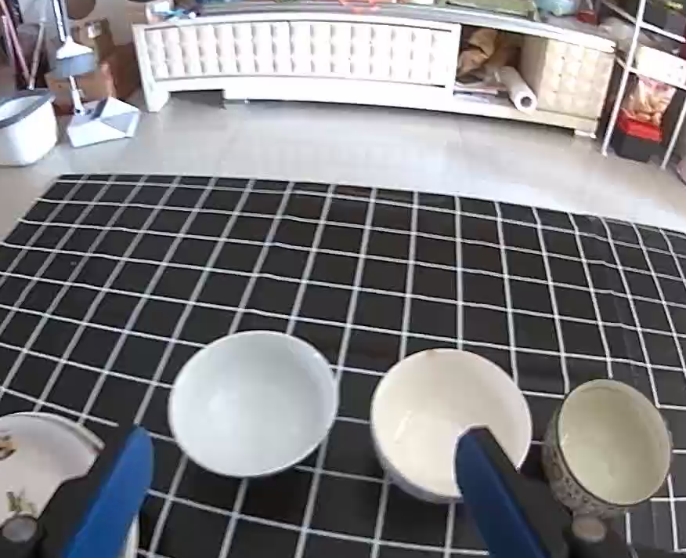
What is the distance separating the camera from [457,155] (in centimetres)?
148.0

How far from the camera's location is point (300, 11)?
138.5 centimetres

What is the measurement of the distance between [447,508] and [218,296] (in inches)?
11.04

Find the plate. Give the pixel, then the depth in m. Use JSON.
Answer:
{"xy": [12, 493], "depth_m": 0.266}

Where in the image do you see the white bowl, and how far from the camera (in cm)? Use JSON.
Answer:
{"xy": [254, 411], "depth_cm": 34.2}

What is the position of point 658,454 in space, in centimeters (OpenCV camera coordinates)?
(23.5, 12.4, 27.9)

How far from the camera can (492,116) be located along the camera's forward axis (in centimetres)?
168.2

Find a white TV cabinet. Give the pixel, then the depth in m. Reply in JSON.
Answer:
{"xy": [341, 46], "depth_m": 1.488}

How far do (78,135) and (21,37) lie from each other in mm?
730

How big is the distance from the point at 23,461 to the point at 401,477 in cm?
27.6

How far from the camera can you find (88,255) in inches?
19.03

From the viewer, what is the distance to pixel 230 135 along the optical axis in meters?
1.538

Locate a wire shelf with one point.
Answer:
[654, 30]

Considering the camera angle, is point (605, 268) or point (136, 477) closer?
point (136, 477)

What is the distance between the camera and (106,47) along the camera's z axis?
1631mm

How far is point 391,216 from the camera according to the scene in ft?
1.768

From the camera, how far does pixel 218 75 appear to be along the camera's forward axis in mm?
1586

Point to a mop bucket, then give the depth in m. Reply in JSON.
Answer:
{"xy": [19, 128], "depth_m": 1.326}

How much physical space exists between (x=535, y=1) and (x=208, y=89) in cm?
130.5

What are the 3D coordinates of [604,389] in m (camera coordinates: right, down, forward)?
(0.202, 0.081, 0.321)

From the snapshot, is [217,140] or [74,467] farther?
[217,140]

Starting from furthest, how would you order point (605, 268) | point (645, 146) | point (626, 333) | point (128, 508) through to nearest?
point (645, 146) → point (605, 268) → point (626, 333) → point (128, 508)
